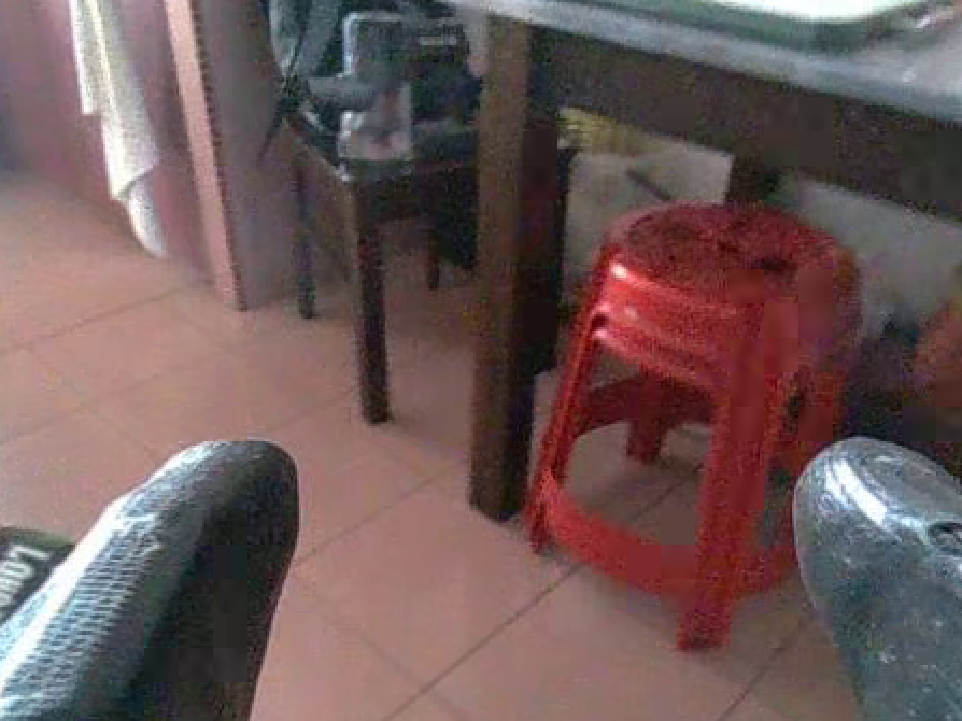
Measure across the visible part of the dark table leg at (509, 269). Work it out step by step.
Actual size ≈ 8.7 cm
Opposite edges: (478, 269), (551, 271)
Size in pixels = sqrt((551 - 478)^2 + (271 - 269)^2) = 73 px
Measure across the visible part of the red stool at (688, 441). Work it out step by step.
Actual size ≈ 47.5 cm
Opposite edges: (647, 588), (756, 207)
Size in pixels = sqrt((756 - 647)^2 + (588 - 207)^2) = 396 px
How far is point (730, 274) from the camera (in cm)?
93.7
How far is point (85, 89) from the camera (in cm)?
155.4
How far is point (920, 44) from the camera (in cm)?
74.5
